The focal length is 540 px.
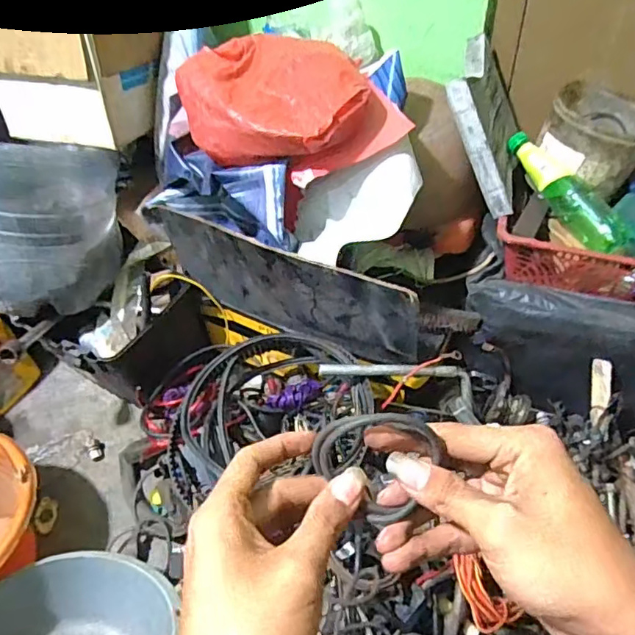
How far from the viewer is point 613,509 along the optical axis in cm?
74.1

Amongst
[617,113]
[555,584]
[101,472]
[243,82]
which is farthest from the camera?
[101,472]

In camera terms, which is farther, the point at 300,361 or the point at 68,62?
the point at 300,361

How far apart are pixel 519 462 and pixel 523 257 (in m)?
0.551

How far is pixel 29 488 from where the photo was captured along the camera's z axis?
0.716 meters

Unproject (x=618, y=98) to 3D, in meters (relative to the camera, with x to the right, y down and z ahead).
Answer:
(0.436, -0.318, 0.789)

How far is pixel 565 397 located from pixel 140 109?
0.763 m

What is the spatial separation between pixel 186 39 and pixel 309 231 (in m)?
0.310

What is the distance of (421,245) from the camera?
2.745 feet

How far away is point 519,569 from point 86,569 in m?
0.686

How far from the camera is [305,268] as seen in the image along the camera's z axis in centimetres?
70.4

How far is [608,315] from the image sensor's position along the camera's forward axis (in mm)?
746

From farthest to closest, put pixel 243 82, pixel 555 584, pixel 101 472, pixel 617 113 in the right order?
pixel 101 472
pixel 617 113
pixel 243 82
pixel 555 584

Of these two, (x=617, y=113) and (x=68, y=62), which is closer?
(x=68, y=62)

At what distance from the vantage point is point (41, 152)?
2.324 feet

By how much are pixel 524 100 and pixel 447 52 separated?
14.1cm

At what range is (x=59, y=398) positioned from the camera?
99.9 cm

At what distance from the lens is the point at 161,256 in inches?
36.42

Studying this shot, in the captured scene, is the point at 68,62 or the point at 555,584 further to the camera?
the point at 68,62

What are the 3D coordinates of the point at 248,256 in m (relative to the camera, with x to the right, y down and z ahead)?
(-0.097, -0.085, 0.763)

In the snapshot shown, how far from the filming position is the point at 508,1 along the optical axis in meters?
0.783

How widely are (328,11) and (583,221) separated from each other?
0.502 m

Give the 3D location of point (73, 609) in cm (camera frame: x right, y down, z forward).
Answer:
(-32.4, 38.7, 72.2)
